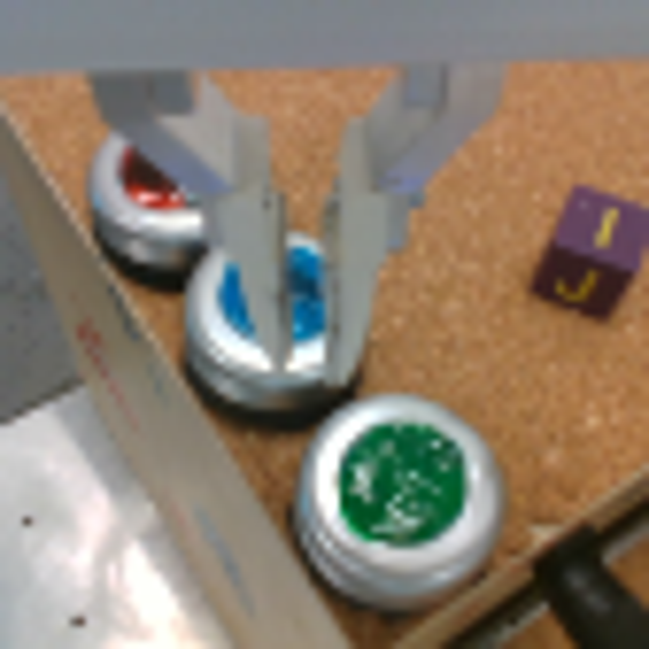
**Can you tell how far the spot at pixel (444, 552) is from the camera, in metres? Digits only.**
0.248

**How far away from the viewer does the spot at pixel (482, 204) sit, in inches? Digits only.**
14.6

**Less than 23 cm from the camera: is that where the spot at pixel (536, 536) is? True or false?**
false

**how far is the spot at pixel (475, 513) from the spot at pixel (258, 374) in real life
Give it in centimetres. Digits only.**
8.4

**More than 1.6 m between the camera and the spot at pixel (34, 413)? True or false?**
false

